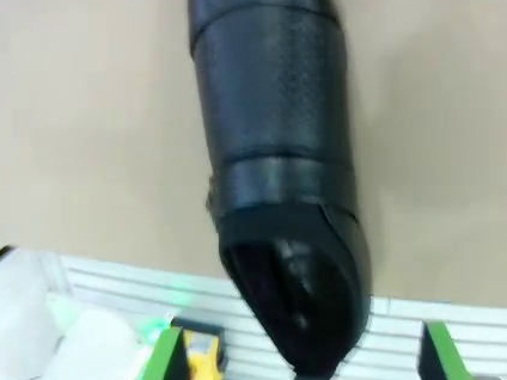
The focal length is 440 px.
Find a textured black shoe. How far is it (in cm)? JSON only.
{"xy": [264, 24], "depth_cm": 19.4}
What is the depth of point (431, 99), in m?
0.241
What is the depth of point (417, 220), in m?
0.283
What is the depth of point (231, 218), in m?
0.199
